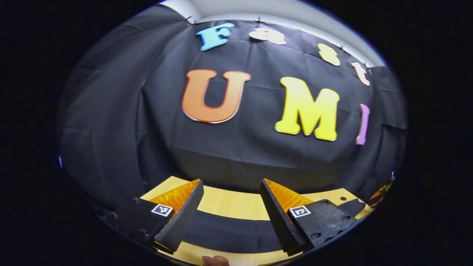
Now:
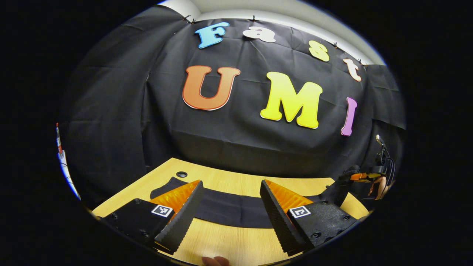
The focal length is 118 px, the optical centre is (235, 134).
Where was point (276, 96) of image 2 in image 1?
[293, 105]
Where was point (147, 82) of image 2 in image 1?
[143, 89]
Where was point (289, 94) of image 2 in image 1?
[306, 103]
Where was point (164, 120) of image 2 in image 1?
[161, 133]
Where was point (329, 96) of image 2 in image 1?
[344, 103]
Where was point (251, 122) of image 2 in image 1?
[264, 137]
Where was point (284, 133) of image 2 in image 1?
[302, 147]
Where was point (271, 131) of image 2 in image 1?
[287, 147]
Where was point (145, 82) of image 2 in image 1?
[140, 88]
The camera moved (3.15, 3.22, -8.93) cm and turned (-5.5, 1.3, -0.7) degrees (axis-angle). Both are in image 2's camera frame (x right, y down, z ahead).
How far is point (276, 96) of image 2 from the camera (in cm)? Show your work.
In image 1: (293, 105)
Lens distortion: too large to triangulate
Depth: about 50.5 cm
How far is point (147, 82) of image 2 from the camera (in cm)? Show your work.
In image 1: (143, 89)
Lens distortion: too large to triangulate
Depth: about 49.8 cm
